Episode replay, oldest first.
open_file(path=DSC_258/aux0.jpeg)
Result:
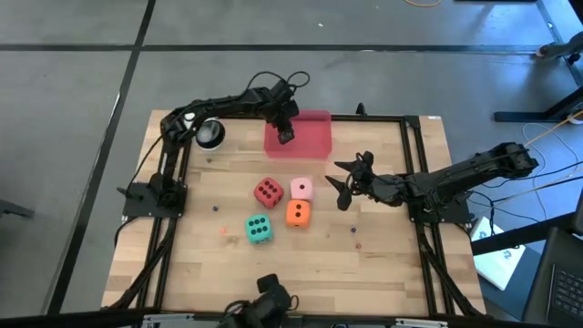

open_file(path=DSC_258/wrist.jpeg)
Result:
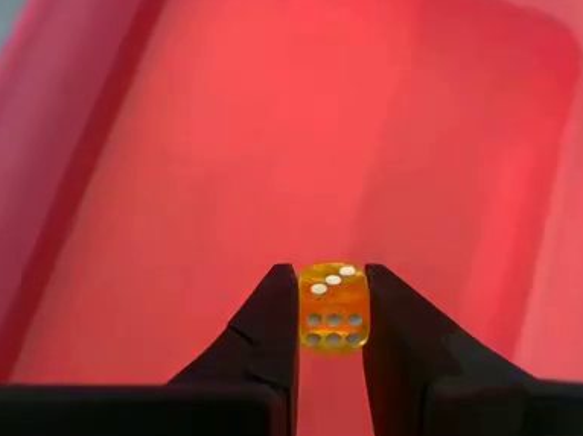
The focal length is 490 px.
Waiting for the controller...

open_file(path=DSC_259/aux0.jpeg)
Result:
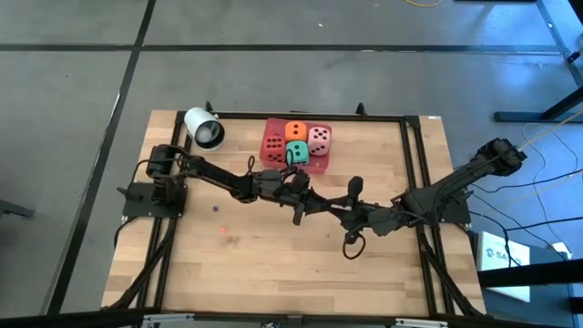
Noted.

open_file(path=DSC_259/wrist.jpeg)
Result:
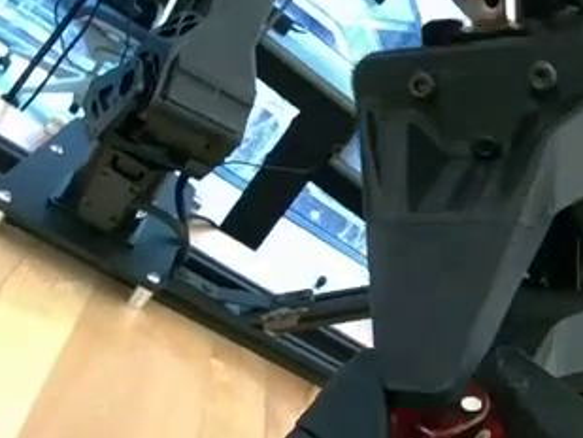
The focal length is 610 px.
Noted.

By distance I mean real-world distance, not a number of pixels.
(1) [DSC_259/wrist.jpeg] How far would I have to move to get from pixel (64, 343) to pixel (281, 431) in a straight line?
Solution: 156 mm.
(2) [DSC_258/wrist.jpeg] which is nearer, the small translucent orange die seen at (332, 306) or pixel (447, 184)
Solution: The small translucent orange die seen at (332, 306).
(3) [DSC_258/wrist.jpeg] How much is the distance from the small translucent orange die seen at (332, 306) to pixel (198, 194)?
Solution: 102 mm.
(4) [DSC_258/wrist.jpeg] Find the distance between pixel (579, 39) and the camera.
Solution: 213 mm.
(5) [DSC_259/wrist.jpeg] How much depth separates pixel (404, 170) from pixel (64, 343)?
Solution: 257 mm.
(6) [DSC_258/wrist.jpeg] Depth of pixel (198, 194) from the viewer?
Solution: 189 mm.
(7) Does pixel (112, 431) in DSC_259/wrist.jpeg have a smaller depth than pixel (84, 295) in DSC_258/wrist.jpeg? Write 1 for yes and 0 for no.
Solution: 0
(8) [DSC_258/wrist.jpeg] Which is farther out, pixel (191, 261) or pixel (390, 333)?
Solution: Pixel (191, 261).
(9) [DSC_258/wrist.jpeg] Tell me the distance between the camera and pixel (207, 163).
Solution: 191 mm.
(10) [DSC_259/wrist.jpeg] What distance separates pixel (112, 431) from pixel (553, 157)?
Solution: 297 mm.
